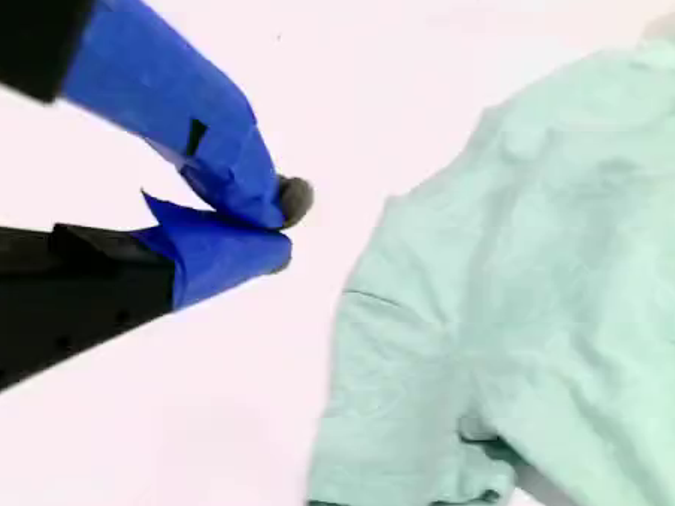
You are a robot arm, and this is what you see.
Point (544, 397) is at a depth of 18.0 centimeters.
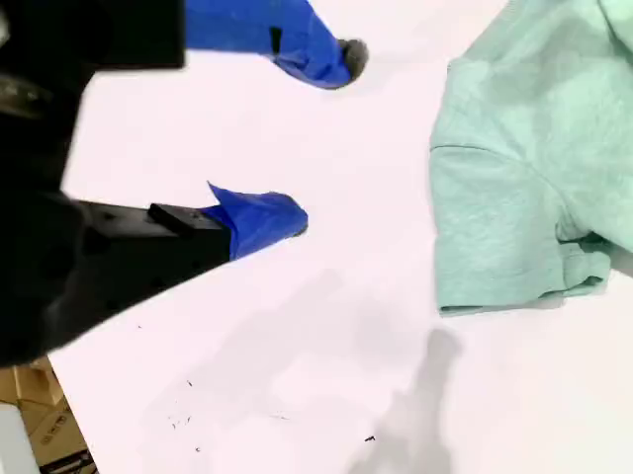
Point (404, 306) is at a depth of 18.1 centimeters.
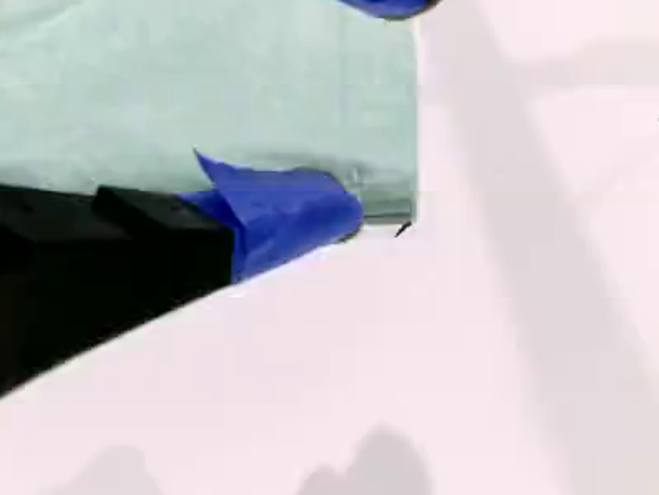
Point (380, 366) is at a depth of 16.5 centimeters.
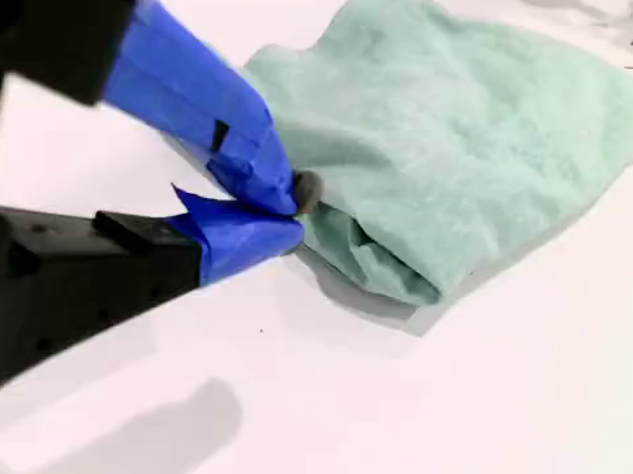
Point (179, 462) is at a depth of 13.8 centimeters.
